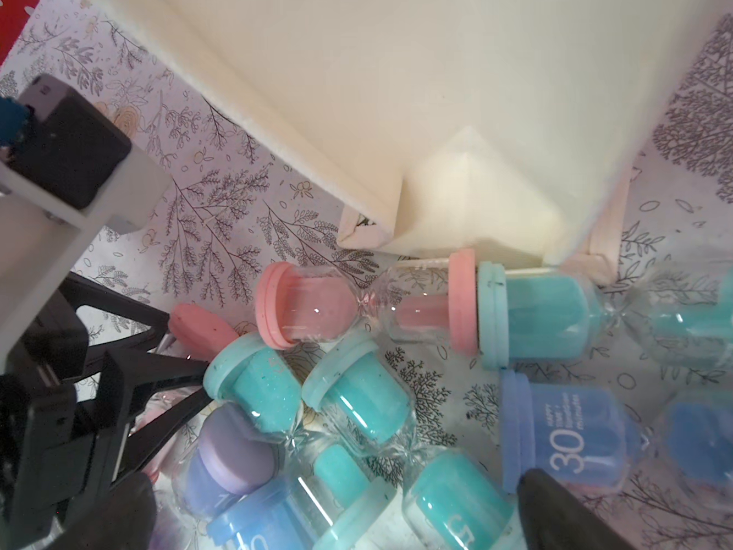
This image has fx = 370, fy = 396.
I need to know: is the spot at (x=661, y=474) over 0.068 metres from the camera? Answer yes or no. yes
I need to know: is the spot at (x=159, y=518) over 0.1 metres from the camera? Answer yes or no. yes
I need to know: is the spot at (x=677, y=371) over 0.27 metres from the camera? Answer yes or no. no
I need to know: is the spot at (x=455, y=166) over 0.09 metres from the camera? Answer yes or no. yes
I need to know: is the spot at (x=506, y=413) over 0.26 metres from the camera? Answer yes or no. no
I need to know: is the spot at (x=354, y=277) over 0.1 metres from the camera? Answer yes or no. yes
